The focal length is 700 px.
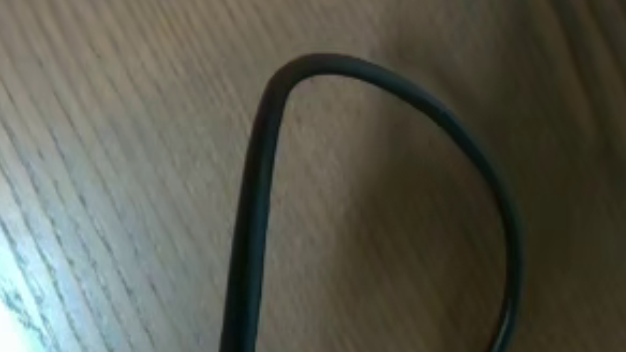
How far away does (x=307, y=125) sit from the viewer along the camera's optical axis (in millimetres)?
220

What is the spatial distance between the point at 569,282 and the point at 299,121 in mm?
100

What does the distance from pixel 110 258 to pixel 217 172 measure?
0.043m

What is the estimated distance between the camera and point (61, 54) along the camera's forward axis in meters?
0.208

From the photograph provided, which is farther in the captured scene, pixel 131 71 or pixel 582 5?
pixel 582 5

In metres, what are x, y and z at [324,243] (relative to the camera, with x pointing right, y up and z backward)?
(0.003, -0.021, -0.221)

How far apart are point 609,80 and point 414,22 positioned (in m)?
0.066

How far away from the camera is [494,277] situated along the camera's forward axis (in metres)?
0.229

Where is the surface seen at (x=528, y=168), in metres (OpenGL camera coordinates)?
(0.067, 0.002, -0.230)

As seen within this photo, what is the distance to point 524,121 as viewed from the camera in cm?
23.0

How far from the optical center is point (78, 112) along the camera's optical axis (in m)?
0.209

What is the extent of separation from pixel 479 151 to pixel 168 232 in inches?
3.98

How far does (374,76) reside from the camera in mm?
223

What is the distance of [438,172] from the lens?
226mm

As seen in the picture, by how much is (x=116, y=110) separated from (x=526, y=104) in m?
0.129

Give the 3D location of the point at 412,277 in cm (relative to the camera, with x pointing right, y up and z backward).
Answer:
(3.0, -3.2, -22.5)

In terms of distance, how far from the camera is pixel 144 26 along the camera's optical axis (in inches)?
8.34

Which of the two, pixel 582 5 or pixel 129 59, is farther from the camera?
pixel 582 5

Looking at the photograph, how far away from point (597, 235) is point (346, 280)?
0.082m

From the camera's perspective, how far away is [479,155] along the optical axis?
0.228m
